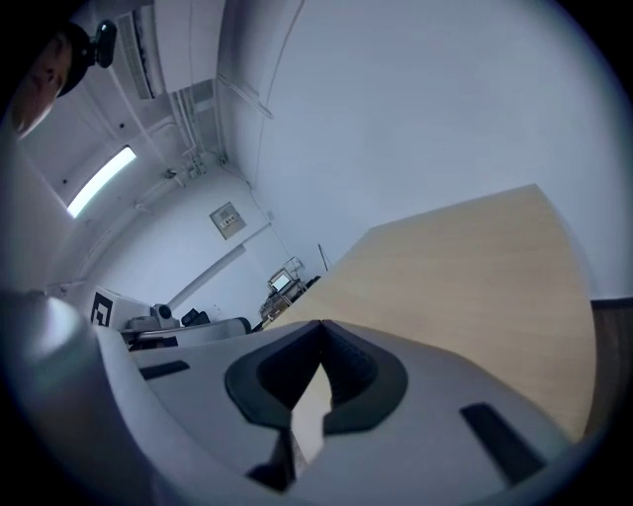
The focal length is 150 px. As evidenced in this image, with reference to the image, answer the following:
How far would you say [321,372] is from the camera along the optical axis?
30.5 cm

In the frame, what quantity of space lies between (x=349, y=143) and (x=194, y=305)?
3.332 metres

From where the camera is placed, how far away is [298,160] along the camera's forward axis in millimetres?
1197

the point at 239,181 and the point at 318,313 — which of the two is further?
the point at 239,181

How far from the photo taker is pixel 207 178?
227.9 centimetres

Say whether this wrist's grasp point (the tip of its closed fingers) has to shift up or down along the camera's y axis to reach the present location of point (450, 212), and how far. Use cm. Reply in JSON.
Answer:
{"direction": "up", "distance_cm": 22.4}

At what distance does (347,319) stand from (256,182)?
2.530 metres

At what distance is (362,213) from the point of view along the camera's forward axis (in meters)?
1.082

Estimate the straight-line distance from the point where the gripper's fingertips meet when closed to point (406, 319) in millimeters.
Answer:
304

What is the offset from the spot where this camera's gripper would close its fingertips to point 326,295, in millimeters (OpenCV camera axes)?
(39, 141, 545)

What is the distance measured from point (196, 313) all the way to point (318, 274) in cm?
236.8

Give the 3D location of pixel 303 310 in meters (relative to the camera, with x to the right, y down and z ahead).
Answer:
(-0.075, 0.269, 0.651)

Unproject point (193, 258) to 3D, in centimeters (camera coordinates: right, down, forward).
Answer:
(-225.8, 12.0, 220.8)

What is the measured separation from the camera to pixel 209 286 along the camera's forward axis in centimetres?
235.0

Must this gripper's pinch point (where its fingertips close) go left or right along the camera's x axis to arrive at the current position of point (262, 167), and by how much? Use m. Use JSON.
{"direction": "left", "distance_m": 0.742}

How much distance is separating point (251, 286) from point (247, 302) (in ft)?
1.124

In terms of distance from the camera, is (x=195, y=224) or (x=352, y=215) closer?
(x=352, y=215)

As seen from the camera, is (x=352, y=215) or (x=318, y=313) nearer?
(x=318, y=313)

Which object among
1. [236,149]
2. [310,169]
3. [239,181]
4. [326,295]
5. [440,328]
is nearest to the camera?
[440,328]

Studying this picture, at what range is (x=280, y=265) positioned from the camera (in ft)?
9.572

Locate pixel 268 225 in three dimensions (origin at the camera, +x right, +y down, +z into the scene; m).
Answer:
(-0.997, -0.506, 2.808)

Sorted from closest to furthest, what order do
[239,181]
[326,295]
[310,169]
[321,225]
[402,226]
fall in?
[326,295]
[402,226]
[310,169]
[321,225]
[239,181]

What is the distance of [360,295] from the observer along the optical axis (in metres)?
0.498

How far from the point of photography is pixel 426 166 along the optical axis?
1.809ft

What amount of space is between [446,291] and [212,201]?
3.244 m

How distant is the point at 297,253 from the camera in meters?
2.971

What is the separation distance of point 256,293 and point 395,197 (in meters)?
2.785
